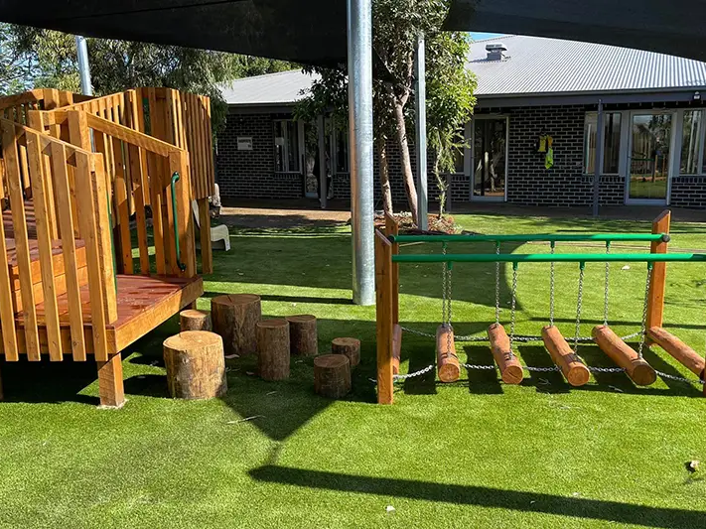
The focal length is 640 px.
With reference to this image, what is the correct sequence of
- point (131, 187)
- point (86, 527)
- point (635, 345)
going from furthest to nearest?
1. point (131, 187)
2. point (635, 345)
3. point (86, 527)

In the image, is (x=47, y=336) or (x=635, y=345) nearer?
(x=47, y=336)

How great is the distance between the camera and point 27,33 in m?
13.6

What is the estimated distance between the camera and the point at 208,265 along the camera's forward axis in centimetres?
832

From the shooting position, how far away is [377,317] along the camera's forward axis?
13.3ft

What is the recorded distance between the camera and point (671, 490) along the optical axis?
306cm

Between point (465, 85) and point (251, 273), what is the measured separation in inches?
235

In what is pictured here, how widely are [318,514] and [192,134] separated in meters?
6.02

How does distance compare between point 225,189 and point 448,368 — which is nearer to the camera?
point 448,368

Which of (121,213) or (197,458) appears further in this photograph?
(121,213)

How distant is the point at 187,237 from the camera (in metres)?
5.29

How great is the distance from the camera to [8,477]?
10.8 feet

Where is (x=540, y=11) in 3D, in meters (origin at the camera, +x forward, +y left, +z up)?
(5.12, -1.51, 2.03)

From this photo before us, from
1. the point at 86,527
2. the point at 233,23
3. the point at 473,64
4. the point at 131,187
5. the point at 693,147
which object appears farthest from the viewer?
the point at 473,64

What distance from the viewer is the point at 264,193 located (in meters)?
19.7

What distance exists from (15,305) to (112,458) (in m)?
1.43

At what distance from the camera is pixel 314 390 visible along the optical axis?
4.38 m

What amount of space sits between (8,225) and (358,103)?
347 cm

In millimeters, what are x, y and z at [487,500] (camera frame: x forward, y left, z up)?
(3001, -629, -1109)

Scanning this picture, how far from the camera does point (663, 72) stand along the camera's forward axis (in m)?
14.6

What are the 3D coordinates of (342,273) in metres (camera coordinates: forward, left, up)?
(8.37, 0.14, -0.12)

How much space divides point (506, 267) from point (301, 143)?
11.7 m

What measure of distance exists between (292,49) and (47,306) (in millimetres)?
5566
